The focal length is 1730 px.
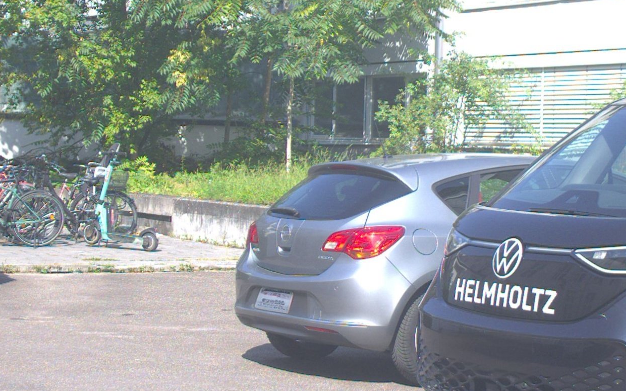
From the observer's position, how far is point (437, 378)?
8.95 metres

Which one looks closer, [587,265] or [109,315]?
[587,265]

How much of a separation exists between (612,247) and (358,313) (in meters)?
2.72

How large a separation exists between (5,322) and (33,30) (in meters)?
11.6

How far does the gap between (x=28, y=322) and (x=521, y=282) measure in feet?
23.4

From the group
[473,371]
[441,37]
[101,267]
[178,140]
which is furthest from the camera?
[178,140]

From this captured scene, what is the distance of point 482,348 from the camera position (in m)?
8.58

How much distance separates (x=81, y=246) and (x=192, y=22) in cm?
490

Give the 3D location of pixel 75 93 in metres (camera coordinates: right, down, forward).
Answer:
(-3.86, -1.64, 28.02)

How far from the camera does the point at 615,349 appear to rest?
800 centimetres

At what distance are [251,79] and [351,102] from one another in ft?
5.44

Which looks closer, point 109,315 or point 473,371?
point 473,371

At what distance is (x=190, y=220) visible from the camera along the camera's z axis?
80.1 feet

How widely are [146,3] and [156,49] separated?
4.14 feet

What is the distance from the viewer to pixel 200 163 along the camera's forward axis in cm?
3114

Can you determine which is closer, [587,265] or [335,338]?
[587,265]

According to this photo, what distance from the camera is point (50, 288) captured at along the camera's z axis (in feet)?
57.1

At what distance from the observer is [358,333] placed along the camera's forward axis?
421 inches

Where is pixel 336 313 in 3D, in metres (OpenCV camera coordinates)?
(0.15, 0.73, 10.80)

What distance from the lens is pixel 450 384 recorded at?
353 inches

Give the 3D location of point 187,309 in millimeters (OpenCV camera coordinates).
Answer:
(-1157, 1041, 15905)

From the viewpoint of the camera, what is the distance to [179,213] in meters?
24.8

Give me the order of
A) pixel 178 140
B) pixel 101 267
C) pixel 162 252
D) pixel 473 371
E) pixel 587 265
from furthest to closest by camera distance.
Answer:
pixel 178 140 → pixel 162 252 → pixel 101 267 → pixel 473 371 → pixel 587 265
